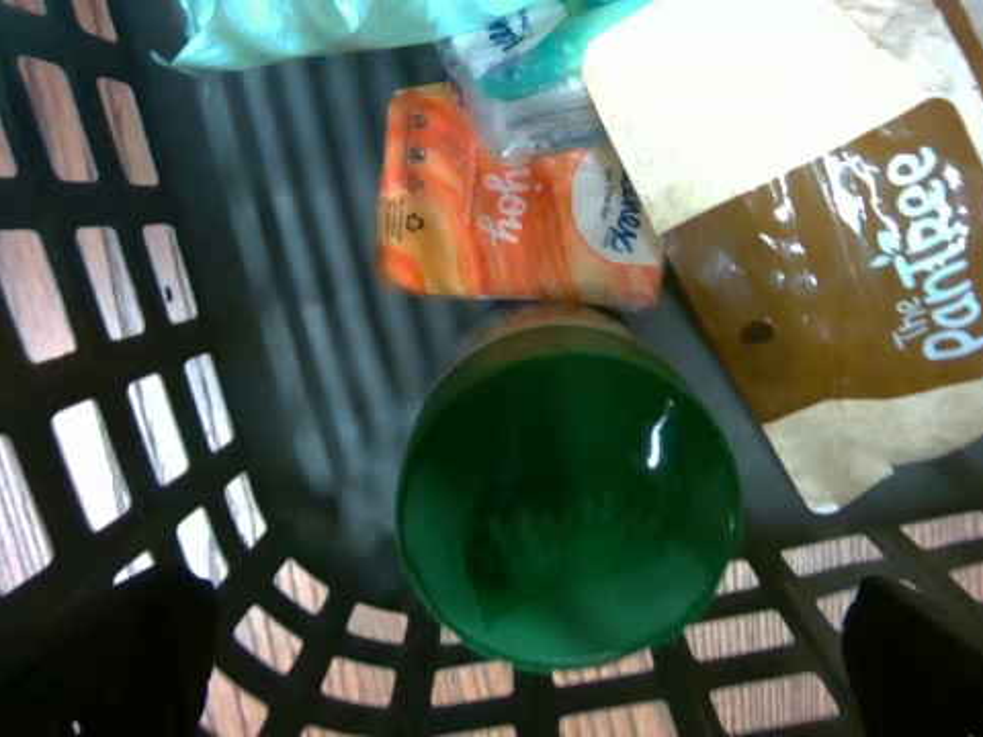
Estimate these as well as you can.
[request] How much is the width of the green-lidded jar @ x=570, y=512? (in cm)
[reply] around 6.7 cm
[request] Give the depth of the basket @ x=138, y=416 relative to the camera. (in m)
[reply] around 0.150 m
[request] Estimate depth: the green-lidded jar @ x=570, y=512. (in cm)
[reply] around 12.6 cm
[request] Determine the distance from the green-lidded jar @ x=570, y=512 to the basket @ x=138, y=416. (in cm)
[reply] around 10.1 cm
